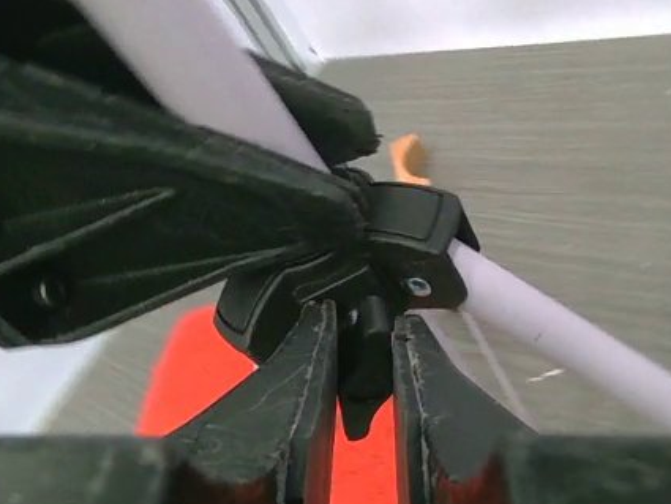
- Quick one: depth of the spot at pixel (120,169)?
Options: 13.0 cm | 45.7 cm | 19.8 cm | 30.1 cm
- 13.0 cm
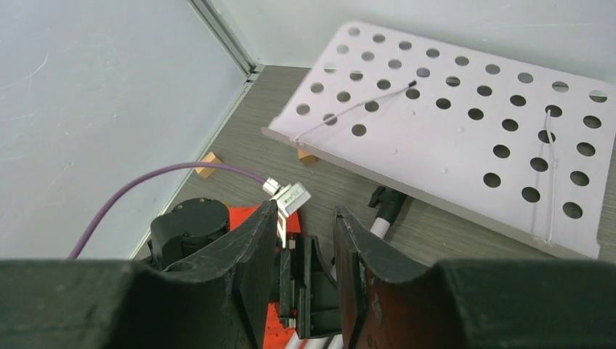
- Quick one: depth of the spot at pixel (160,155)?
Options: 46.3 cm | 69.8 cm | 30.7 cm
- 69.8 cm
